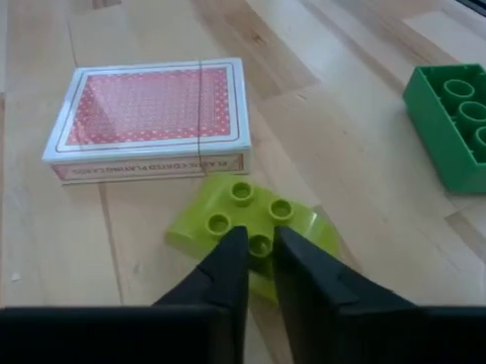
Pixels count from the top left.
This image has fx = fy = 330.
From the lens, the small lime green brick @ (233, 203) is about 12.2cm away.
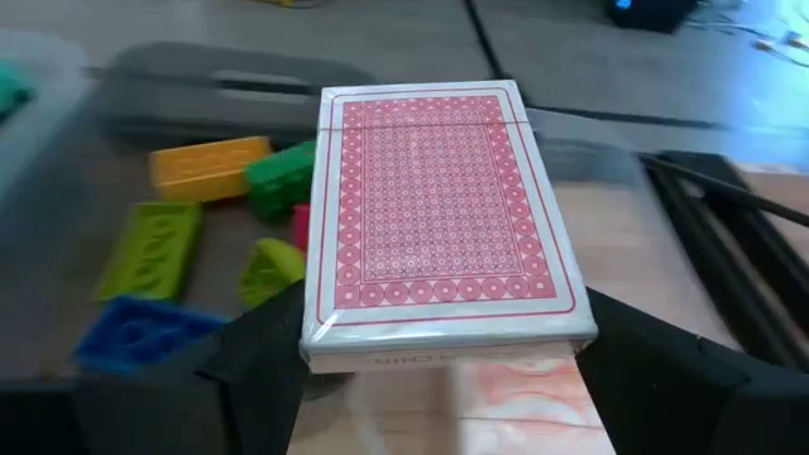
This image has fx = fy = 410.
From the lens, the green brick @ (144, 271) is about 21.8cm away.
